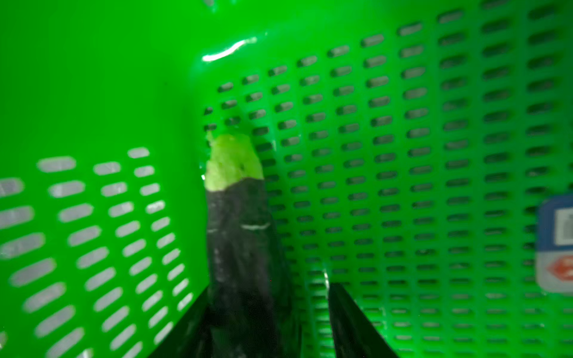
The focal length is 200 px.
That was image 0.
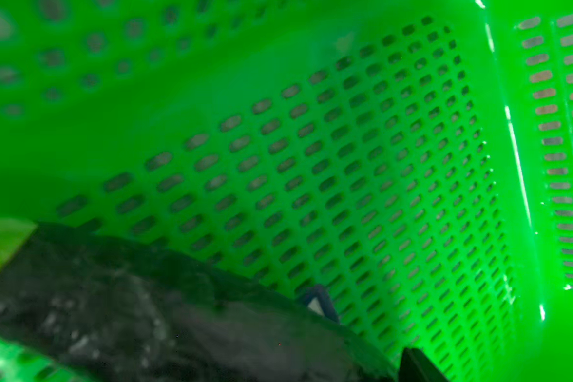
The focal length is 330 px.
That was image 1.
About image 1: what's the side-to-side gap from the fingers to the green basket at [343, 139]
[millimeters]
20 mm right
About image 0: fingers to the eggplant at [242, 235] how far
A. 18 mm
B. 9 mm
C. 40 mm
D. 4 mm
C
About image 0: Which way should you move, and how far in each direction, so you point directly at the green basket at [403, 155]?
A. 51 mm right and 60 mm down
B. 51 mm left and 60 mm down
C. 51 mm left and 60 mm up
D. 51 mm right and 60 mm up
D
